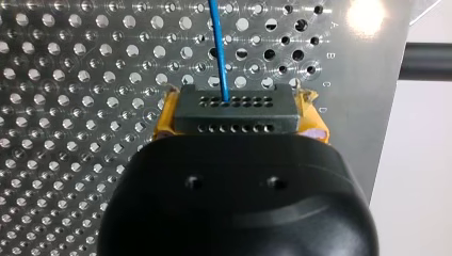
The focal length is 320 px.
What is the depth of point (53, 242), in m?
0.316
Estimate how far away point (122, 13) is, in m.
0.227
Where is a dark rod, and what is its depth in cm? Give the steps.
Pixel: (426, 60)
Opposite edges: (425, 43), (425, 80)
Apparent size = 80 − 43 = 37 px
Physical size ≈ 2.9 cm
Depth = focal length × physical size ÷ apparent size = 320 × 2.9 ÷ 37 = 25.1 cm
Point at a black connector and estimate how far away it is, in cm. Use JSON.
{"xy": [235, 110], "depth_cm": 11.3}
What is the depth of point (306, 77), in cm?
23.5
